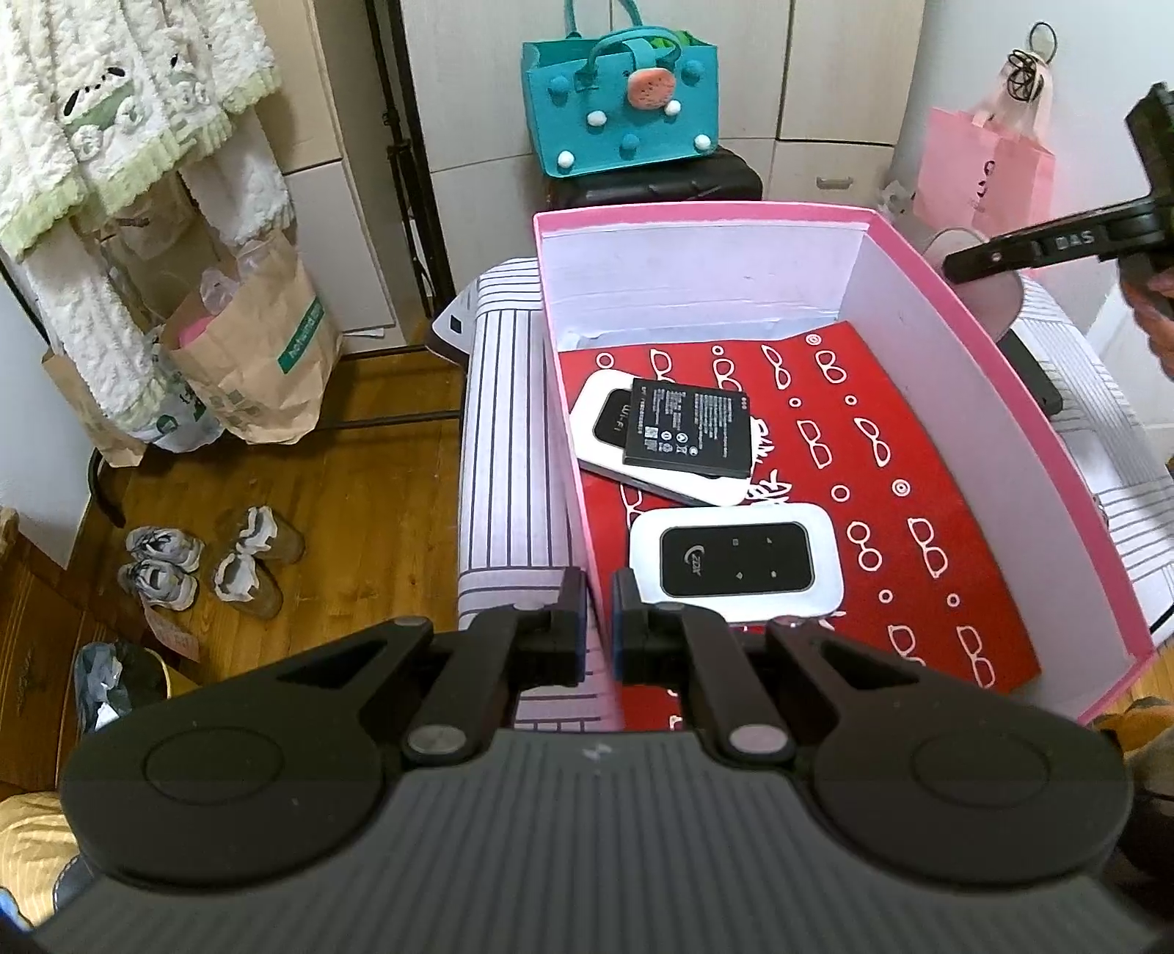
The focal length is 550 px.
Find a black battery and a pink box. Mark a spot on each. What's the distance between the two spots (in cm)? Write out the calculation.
Black battery: pixel (690, 428), depth ≈ 27.7 cm
Pink box: pixel (662, 273), depth ≈ 30.4 cm
Gap in the image plane ≈ 9.2 cm
Depth gap = 30.4 - 27.7 = 2.7 cm
Distance = √(gap in the image plane² + depth gap²) = √(9.2² + 2.7²) = 9.6 cm
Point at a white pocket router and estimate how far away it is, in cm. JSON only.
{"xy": [601, 409], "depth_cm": 29.1}
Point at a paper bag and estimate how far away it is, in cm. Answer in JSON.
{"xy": [263, 359], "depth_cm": 84.5}
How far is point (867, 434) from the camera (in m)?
0.283
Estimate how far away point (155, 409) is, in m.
0.640
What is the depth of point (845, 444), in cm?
28.2
